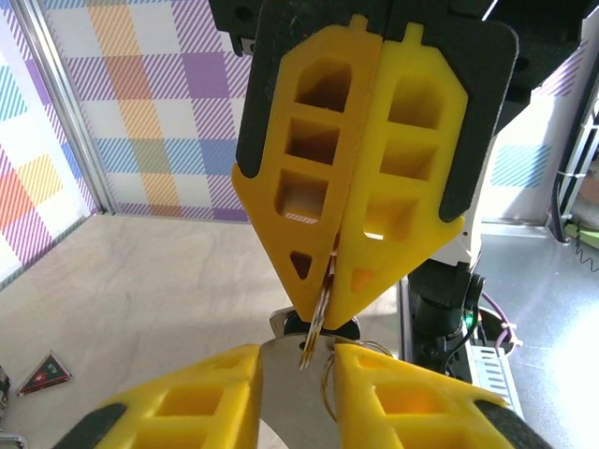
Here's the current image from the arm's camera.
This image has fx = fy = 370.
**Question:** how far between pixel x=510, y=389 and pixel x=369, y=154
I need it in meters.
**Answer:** 0.503 meters

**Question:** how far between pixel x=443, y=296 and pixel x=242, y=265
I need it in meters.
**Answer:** 0.371 meters

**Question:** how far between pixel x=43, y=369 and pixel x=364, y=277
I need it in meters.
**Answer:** 0.599 meters

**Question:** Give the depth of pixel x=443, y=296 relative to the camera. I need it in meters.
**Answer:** 0.451 meters

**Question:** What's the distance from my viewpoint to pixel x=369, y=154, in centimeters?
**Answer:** 7.9 centimeters

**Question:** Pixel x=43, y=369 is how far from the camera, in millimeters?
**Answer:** 514 millimeters

